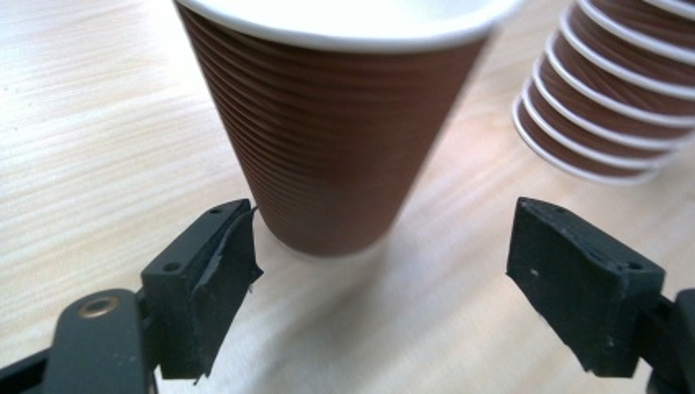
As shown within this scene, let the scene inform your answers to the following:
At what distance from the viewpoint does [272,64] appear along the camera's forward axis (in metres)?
0.070

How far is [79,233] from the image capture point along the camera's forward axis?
0.508 feet

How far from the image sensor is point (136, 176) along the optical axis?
0.176 m

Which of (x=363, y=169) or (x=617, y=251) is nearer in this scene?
(x=617, y=251)

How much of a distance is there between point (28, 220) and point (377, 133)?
0.548 feet

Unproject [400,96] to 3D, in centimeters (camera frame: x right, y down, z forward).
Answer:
(1.1, -2.2, 7.7)

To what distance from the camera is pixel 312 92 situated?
74 millimetres

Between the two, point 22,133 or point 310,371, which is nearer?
point 310,371

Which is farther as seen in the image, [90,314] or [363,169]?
[363,169]

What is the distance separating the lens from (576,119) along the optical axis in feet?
0.602

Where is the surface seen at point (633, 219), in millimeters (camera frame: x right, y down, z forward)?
(151, 11, 186)

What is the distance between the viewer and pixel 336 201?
0.368 feet

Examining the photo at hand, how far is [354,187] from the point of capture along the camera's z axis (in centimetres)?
10.7

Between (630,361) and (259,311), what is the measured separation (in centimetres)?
11.7

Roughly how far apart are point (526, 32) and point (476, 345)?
0.282 metres

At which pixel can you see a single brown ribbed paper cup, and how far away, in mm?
[336,140], 87 mm

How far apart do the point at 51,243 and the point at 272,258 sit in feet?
0.310

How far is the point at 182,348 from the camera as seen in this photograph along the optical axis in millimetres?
66
